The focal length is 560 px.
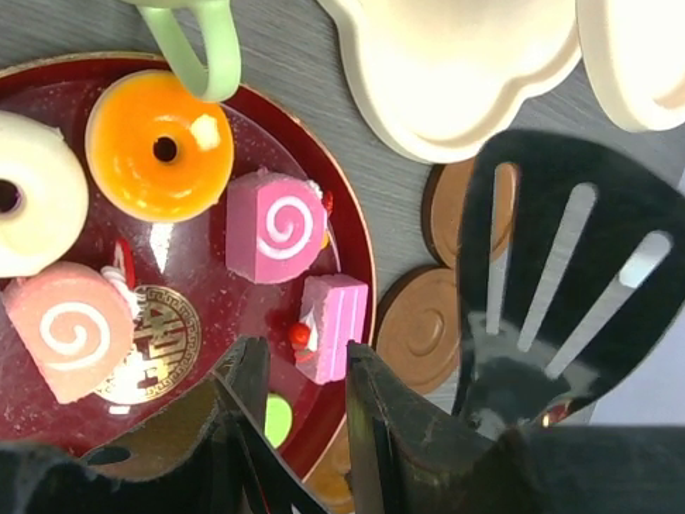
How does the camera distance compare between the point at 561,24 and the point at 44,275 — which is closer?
the point at 44,275

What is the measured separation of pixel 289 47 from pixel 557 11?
0.775 feet

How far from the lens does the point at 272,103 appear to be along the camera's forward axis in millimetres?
290

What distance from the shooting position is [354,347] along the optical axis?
0.456 feet

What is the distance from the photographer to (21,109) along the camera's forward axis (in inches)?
9.41

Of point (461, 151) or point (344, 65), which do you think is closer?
point (344, 65)

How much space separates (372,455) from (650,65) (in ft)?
0.87

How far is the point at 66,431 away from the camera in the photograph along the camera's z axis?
11.17 inches

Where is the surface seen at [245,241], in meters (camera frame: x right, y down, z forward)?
(-0.053, -0.008, 0.300)

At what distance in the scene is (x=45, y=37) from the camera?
24.6 centimetres

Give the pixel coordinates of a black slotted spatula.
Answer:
(568, 272)

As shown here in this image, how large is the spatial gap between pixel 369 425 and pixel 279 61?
10.68 inches

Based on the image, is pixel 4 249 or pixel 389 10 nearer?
pixel 4 249

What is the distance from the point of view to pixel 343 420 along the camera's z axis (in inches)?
14.82

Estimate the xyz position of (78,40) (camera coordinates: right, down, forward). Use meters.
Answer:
(-0.122, -0.100, 0.254)

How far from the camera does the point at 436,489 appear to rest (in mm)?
45

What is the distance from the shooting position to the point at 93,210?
0.27 meters

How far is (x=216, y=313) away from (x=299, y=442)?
0.398 feet
